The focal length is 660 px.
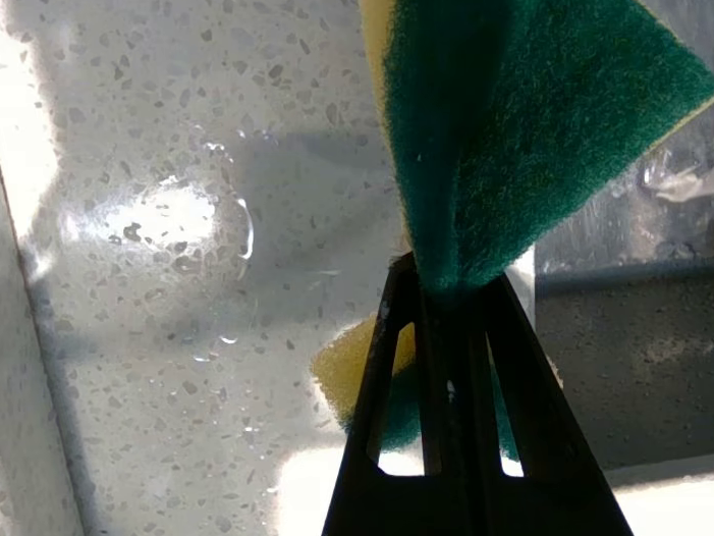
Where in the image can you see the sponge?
[516, 97]

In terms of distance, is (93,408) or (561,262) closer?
(93,408)

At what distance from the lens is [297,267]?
0.204m

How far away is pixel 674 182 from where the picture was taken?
436 millimetres

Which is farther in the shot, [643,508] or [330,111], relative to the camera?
[643,508]

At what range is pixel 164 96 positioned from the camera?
7.42 inches

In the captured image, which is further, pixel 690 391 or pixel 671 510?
pixel 690 391

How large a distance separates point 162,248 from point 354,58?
0.257ft

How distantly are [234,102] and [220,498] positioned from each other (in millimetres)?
128

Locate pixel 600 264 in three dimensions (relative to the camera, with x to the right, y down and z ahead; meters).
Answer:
(0.163, -0.002, 0.439)

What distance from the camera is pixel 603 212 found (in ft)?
1.426

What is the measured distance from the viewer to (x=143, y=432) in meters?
0.211

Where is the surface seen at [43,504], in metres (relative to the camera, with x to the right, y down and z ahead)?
(-0.090, 0.068, 0.188)

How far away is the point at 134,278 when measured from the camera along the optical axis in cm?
19.9

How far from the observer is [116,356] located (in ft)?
0.670

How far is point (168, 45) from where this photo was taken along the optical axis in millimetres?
185

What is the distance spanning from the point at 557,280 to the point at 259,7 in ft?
1.013

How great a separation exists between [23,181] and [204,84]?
0.057m
